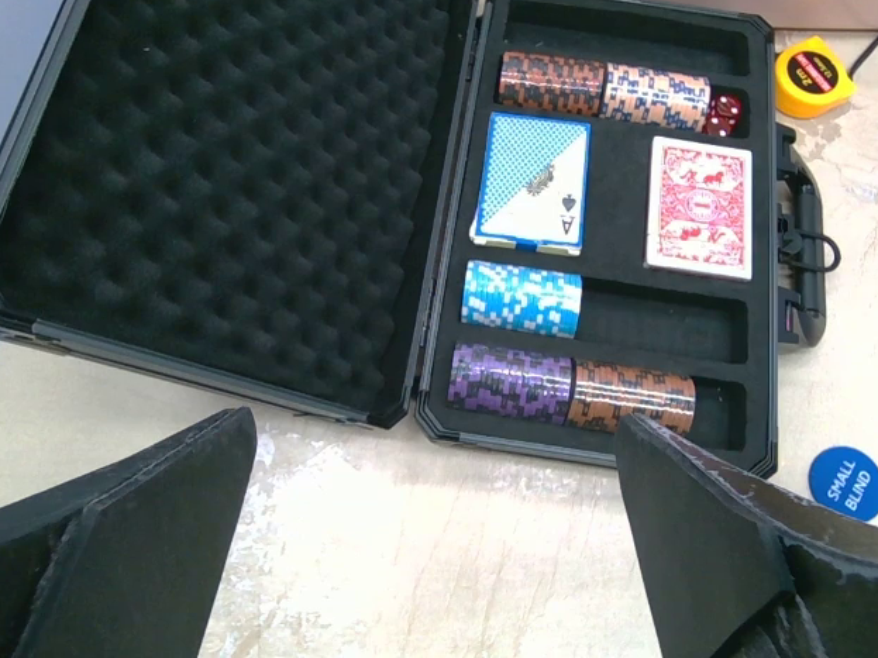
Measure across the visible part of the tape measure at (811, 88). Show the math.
True size: about 5.9 cm
Endpoints: (789, 46), (824, 112)
Size in the image = sqrt((824 - 789)^2 + (112 - 46)^2) = 75 px
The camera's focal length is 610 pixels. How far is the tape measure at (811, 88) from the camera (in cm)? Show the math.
Distance = focal length * true size / size in the image = 610 * 5.9 / 75 = 48.0 cm
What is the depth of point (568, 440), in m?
0.34
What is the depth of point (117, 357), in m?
0.25
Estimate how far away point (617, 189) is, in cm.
39.0
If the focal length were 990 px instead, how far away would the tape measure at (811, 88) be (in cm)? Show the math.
Distance = focal length * true size / size in the image = 990 * 5.9 / 75 = 77.9 cm
